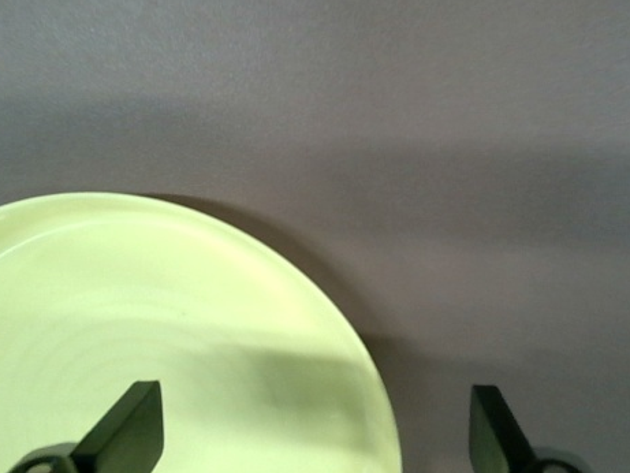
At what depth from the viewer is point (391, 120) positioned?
0.530 ft

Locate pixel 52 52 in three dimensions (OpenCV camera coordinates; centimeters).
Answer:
(-8.2, -5.8, 16.9)

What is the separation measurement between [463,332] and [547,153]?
6.4 centimetres

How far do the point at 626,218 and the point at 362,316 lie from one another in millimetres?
90

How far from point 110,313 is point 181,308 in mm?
25

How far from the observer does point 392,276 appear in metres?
0.173

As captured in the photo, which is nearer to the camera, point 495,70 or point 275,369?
point 495,70

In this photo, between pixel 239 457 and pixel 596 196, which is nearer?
pixel 596 196

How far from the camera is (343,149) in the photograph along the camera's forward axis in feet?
0.543

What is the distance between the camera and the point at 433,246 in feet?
0.554

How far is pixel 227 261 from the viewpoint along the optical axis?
0.172 meters

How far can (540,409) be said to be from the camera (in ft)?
0.580

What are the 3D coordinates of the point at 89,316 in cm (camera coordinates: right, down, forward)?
(-7.5, 2.7, 18.5)

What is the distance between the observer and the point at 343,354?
0.173 metres

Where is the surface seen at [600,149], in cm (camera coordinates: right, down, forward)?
(8.9, -2.7, 15.6)

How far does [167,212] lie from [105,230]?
24 mm

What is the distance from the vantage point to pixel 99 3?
16.4cm

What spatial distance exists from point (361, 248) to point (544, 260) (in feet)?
0.194

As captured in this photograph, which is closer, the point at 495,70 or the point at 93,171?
the point at 495,70

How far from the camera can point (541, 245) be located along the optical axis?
16.4cm

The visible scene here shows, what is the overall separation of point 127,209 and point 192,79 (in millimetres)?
45
